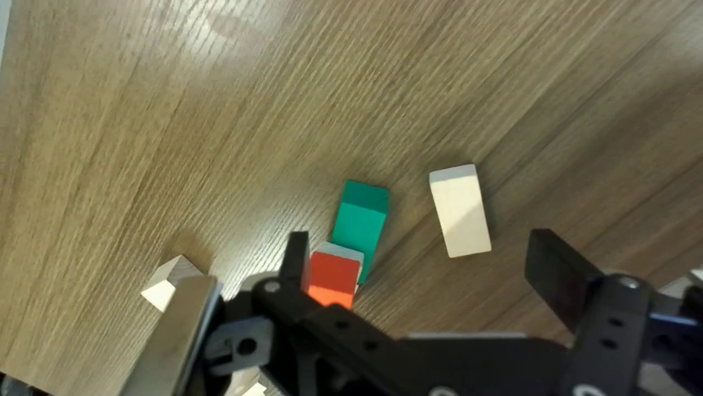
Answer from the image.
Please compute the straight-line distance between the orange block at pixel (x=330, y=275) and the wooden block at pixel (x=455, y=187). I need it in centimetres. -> 9.2
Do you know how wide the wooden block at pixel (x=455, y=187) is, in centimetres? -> 2.8
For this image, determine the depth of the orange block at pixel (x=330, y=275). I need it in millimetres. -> 233
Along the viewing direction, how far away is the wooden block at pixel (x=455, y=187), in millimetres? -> 248
